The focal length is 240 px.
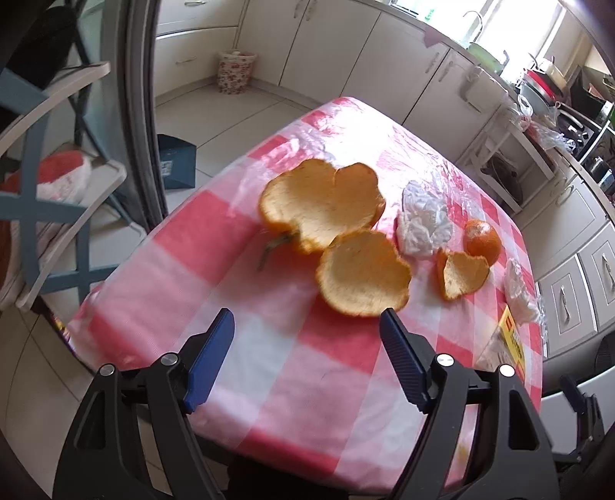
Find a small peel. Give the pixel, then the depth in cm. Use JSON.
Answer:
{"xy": [462, 275], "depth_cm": 20.5}

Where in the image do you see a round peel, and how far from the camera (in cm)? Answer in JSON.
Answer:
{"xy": [363, 275], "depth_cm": 15.1}

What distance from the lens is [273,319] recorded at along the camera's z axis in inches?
5.17

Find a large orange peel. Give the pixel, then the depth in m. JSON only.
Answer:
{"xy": [322, 204], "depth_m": 0.181}

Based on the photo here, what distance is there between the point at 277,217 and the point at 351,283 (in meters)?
0.062

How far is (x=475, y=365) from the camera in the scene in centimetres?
15.8

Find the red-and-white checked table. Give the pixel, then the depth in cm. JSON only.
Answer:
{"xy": [200, 246], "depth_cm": 13.9}

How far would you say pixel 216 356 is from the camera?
0.286ft

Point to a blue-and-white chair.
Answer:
(39, 173)

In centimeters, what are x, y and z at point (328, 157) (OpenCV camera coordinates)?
(2.4, -9.8, 23.9)

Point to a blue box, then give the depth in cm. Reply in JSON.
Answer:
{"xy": [177, 162], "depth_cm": 72.5}

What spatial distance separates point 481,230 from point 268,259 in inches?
10.33

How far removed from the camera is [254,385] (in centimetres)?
10.7

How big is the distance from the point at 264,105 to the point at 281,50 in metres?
0.361

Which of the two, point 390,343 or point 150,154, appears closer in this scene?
point 390,343

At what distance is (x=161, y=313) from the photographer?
0.109 meters

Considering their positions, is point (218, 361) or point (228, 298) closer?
point (218, 361)

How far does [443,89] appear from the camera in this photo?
817 mm

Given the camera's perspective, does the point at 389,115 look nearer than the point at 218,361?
No

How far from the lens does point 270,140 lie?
0.222m

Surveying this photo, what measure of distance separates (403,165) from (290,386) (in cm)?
29.9

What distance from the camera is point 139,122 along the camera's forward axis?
1.017 feet

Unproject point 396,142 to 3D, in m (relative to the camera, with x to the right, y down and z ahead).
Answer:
(0.146, -0.173, 0.333)
